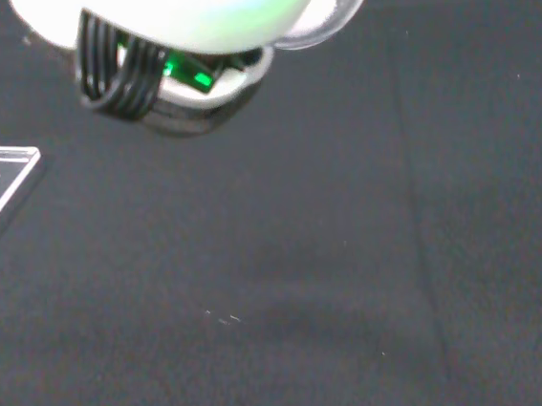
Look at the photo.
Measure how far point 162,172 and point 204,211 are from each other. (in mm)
about 52 millimetres
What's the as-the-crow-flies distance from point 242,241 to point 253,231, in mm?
about 9 millimetres
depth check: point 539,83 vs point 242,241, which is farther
point 539,83
